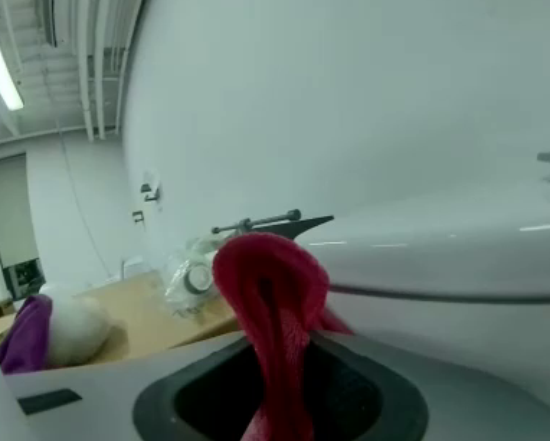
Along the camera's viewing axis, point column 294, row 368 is 68 millimeters out.
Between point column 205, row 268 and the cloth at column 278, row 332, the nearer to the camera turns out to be the cloth at column 278, row 332.
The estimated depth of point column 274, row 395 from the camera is 67 millimeters.
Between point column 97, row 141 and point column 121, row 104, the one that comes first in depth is point column 121, row 104.
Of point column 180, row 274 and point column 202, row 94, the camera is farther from point column 202, row 94.
